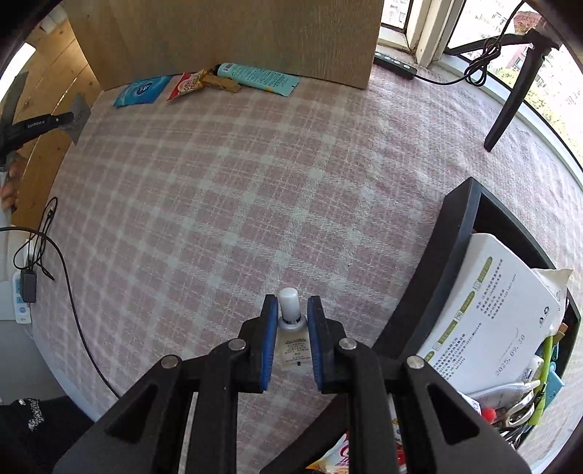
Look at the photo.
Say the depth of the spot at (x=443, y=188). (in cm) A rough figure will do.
The depth is 24 centimeters.
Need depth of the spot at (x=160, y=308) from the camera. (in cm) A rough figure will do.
I'd estimate 24 centimeters.
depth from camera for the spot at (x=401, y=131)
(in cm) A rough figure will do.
The camera is 26 centimeters from the spot at (x=401, y=131).
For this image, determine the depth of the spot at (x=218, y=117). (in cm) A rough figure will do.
Roughly 28 centimeters from the viewpoint.
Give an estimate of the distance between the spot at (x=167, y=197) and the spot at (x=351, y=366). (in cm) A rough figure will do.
That's roughly 29 centimeters.
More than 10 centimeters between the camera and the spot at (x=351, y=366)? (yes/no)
no
